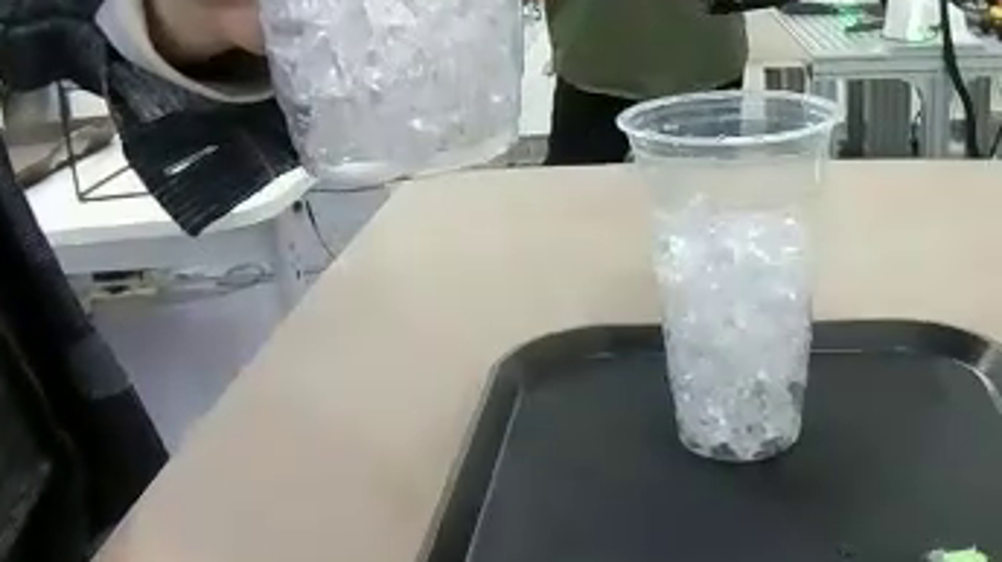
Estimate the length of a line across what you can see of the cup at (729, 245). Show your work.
True size ≈ 16.1 cm
Edges: (729, 94), (729, 461)
Size in pixels = 461 − 94 = 367 px
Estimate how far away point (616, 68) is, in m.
2.040
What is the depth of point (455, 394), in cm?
53.0
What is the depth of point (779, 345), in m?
0.430
